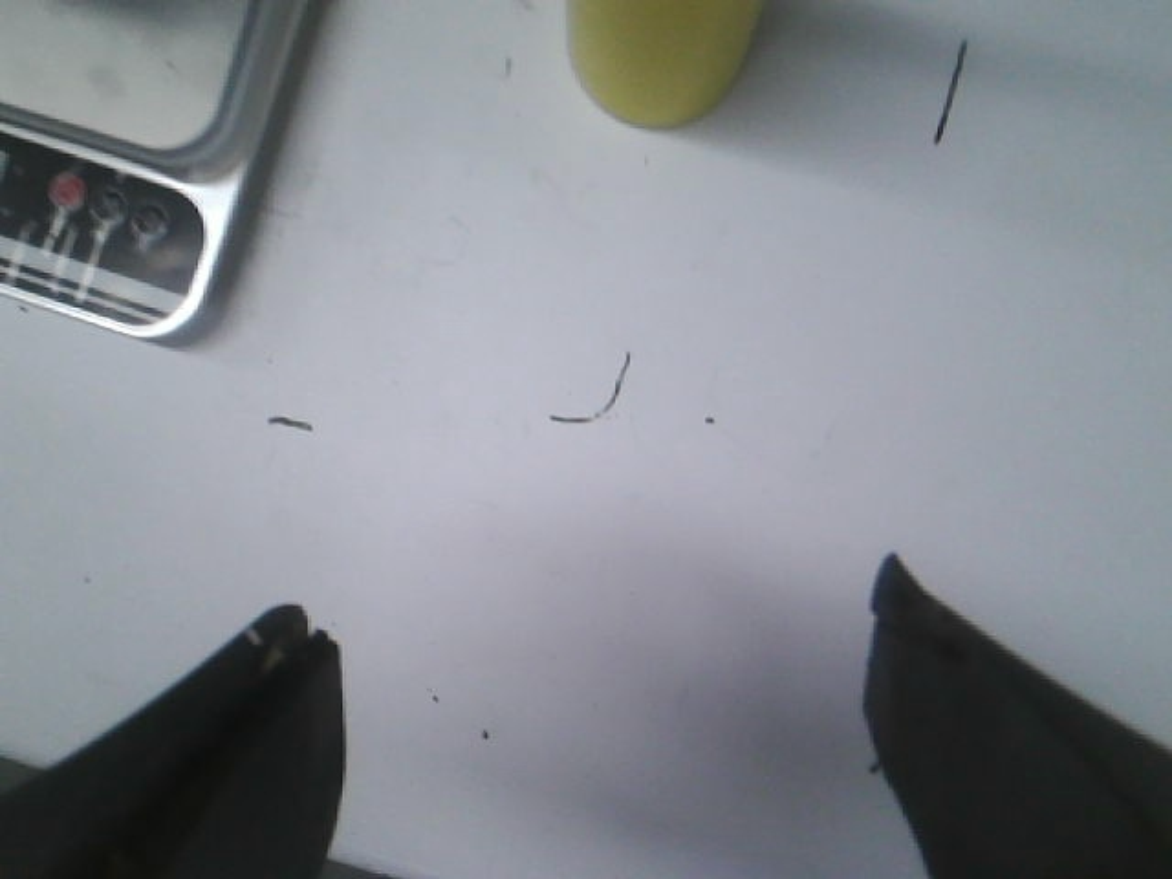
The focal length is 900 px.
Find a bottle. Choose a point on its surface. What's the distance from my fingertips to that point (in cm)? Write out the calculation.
Where the fingertips would meet: at (603, 665), depth ≈ 11.7 cm
Bottle: at (656, 63), depth ≈ 27.5 cm
Forward = object depth − fingertip depth = 27.5 − 11.7 = 15.8 cm
Right of the fingertips ≈ 2.0 cm
Down from the fingertips ≈ -14.0 cm
Distance = √(forward² + right² + down²) = √(15.8² + 2.0² + (-14.0)²) = 21.2 cm
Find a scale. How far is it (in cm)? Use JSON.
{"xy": [136, 101], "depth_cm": 28.8}
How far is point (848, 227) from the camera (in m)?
0.323
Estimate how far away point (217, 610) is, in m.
0.311
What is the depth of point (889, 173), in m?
0.324
